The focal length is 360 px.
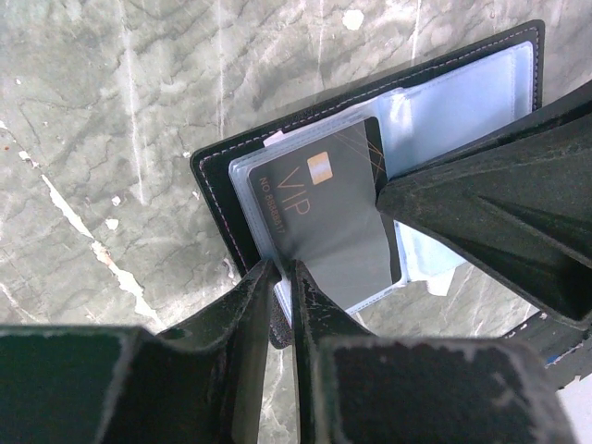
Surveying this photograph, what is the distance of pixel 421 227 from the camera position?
14.3 cm

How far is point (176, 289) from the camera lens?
5.77 inches

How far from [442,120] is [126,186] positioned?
126 millimetres

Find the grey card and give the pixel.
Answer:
(319, 217)

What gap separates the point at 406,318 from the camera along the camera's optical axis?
0.676 ft

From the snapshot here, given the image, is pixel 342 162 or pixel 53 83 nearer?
pixel 53 83

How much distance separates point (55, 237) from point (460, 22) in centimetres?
17.1

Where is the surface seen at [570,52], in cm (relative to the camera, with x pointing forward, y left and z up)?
(16.9, -13.0, 8.1)

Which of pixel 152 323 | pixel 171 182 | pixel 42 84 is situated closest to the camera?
pixel 42 84

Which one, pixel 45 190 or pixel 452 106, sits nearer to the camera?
pixel 45 190

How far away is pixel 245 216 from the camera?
0.138 metres

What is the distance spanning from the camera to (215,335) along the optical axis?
7.3 cm

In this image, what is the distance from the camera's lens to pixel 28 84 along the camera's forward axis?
0.338ft

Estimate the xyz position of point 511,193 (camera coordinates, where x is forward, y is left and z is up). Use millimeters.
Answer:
(116, -70, 10)

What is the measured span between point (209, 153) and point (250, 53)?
0.036 metres

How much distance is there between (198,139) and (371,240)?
0.275ft

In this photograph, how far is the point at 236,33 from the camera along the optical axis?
4.59 inches

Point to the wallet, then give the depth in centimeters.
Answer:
(215, 194), 13.1 centimeters

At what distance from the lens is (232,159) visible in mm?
128
